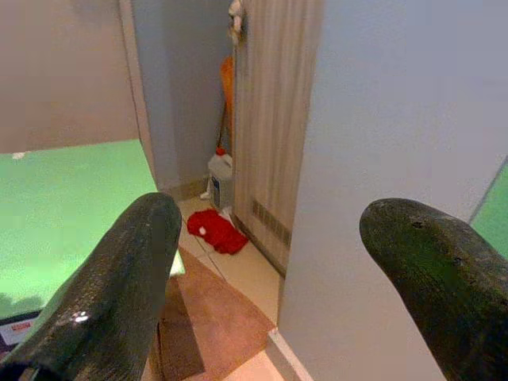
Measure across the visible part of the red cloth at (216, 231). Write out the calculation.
Real size ≈ 11.0 cm
Edge pixels: (208, 242), (226, 220)
Apparent size = √((226 − 208)² + (242 − 220)²) = 28 px
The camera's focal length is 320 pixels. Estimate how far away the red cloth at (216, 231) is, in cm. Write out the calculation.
Distance from the camera = focal length × real size ÷ apparent size = 320 × 11.0 ÷ 28 = 125.7 cm
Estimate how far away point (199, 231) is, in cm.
123.2
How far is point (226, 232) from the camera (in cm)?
120.3
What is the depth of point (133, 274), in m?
0.065
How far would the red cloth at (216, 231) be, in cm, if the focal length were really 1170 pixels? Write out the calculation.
Distance from the camera = focal length × real size ÷ apparent size = 1170 × 11.0 ÷ 28 = 459.6 cm
